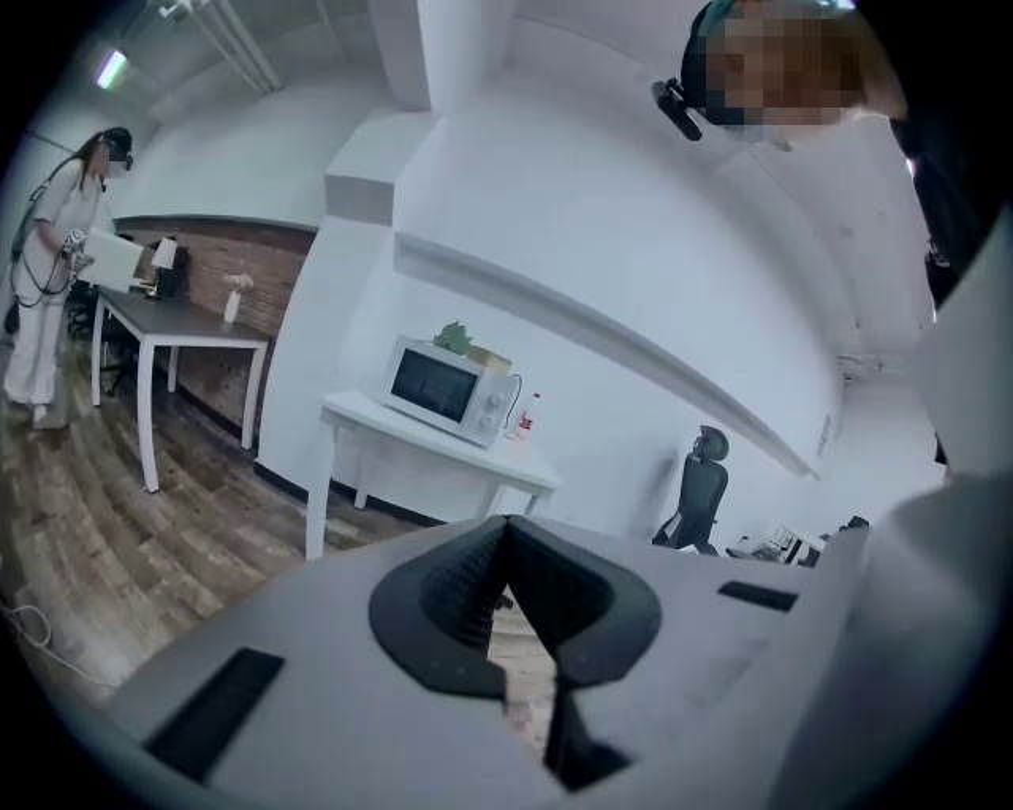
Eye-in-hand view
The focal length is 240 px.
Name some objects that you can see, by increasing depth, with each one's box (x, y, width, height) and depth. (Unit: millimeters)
1. brown box: [467, 346, 44, 27]; 740 mm
2. white microwave: [383, 335, 135, 113]; 742 mm
3. green plant: [432, 321, 40, 35]; 889 mm
4. black office chair: [652, 426, 78, 129]; 1041 mm
5. plastic bottle: [516, 392, 25, 48]; 1209 mm

